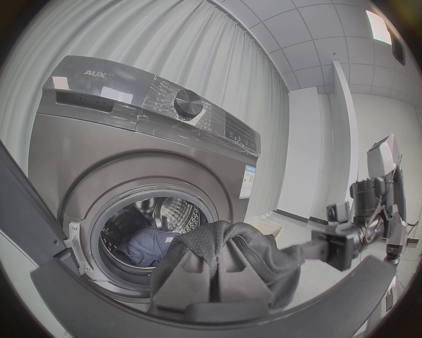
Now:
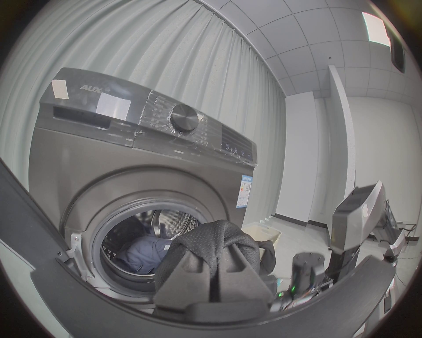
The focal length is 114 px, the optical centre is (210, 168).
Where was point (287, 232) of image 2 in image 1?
[288, 228]
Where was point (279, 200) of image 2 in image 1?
[280, 196]
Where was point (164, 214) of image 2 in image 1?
[166, 206]
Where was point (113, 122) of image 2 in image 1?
[116, 105]
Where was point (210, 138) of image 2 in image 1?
[213, 125]
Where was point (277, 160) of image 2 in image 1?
[279, 155]
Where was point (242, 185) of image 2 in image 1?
[245, 176]
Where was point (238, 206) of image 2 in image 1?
[241, 197]
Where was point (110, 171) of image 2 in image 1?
[111, 155]
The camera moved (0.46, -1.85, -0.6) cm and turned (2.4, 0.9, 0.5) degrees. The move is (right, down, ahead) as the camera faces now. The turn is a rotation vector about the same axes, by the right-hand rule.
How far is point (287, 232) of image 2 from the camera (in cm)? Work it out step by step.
Same point in image 1: (288, 228)
Lens distortion: too large to triangulate
Depth ~ 143.8 cm
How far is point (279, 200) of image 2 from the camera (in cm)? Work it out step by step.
Same point in image 1: (280, 196)
Lens distortion: too large to triangulate
Depth ~ 215.9 cm
